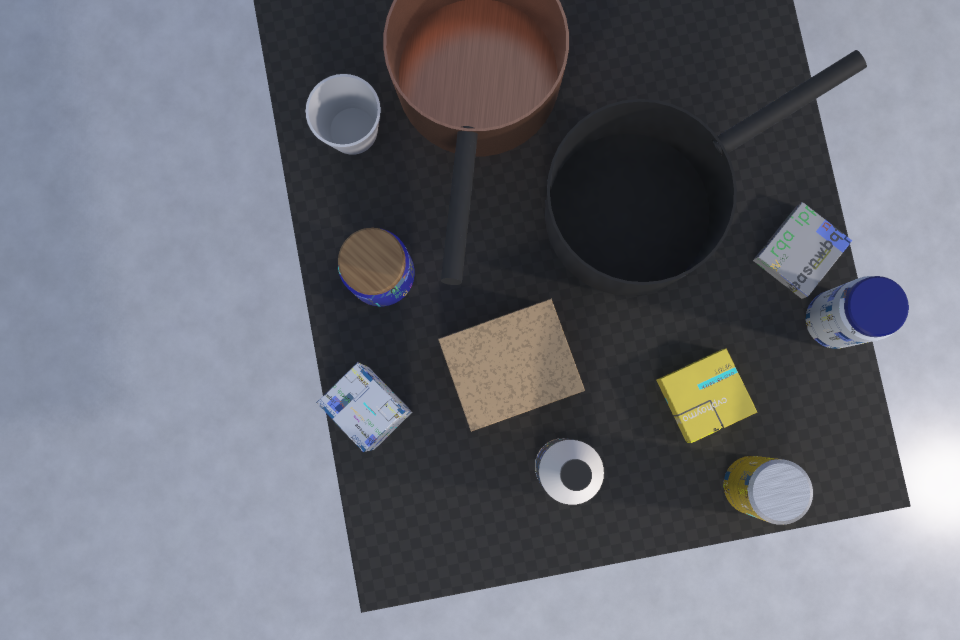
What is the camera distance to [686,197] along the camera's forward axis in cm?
119.3

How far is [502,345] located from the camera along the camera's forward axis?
3.703 feet

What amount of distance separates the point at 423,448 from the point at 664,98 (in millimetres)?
498

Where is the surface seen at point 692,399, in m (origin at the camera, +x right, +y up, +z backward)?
(0.237, -0.089, -1.143)

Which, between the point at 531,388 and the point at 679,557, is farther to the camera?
the point at 679,557

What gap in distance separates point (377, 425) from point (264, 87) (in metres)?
1.265

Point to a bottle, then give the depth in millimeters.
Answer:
(569, 470), 976 millimeters

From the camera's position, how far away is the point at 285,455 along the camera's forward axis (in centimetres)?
206.4

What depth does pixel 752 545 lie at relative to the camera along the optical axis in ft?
6.665

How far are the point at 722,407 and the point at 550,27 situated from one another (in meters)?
0.474

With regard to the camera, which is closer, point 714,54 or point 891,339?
point 714,54

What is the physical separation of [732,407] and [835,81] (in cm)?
36.5

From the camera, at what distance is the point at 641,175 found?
1197mm

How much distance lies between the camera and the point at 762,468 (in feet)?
3.431

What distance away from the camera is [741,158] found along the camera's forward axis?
3.941 ft

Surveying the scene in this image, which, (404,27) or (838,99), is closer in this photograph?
(404,27)

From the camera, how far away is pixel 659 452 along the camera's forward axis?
1169mm

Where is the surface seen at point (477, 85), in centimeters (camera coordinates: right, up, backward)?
(-0.3, 27.7, -121.1)

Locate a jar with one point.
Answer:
(376, 266)
